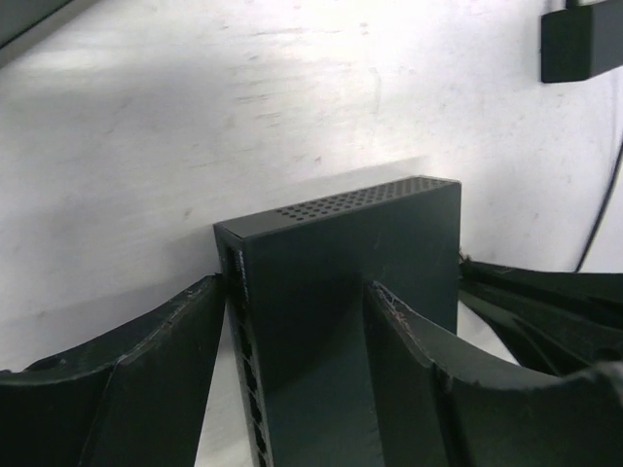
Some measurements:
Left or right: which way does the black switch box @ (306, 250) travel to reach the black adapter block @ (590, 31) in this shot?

right

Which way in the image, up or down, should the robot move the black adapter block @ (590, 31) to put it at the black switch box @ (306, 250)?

down

